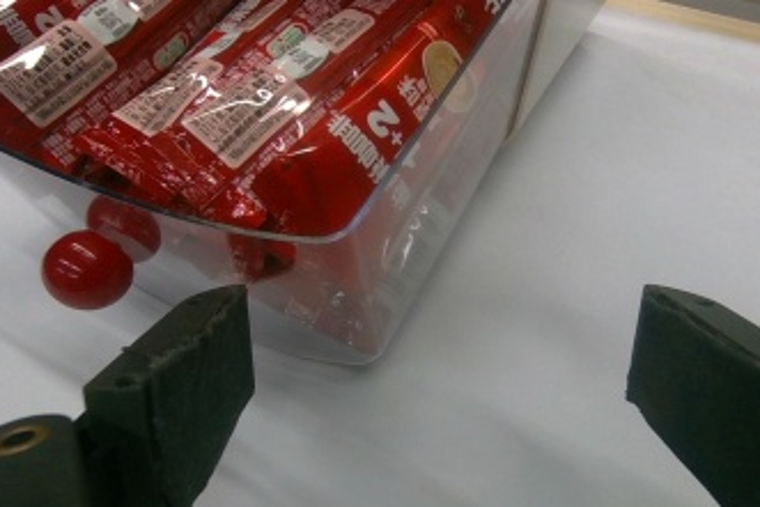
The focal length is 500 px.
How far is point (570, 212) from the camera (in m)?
0.176
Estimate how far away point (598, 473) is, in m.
0.117
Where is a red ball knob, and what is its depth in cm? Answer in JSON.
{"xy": [88, 267], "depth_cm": 10.5}
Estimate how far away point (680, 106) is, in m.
0.227
